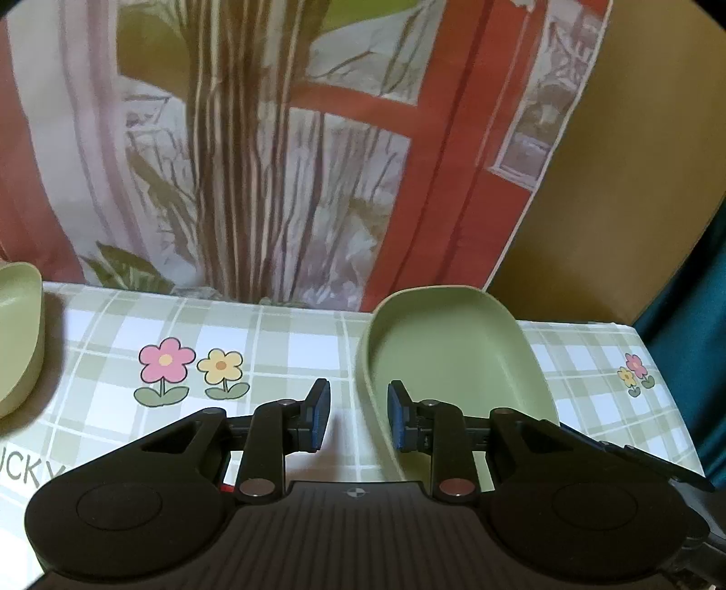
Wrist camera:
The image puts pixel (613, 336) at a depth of 0.334 m.
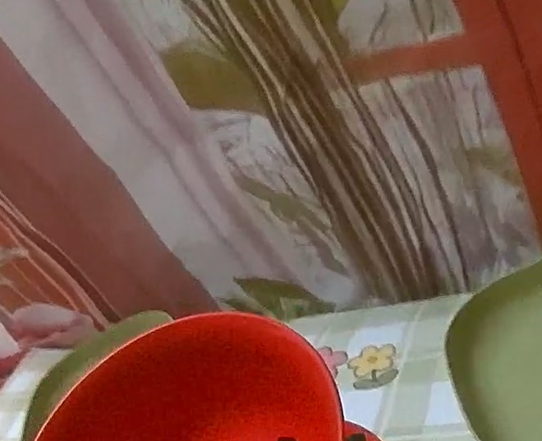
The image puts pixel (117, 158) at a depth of 0.467 m.
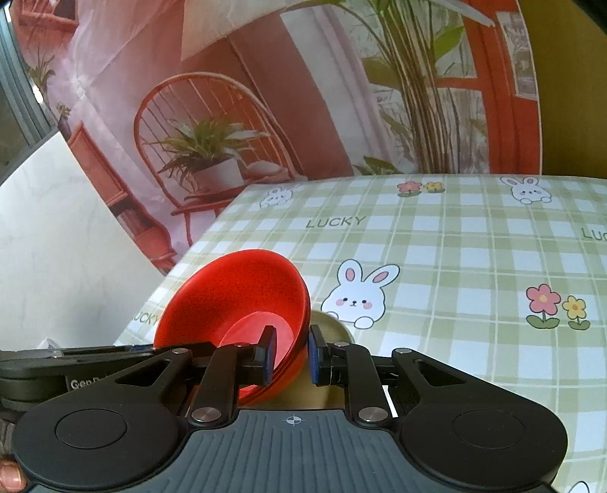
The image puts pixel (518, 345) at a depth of 0.187 m.
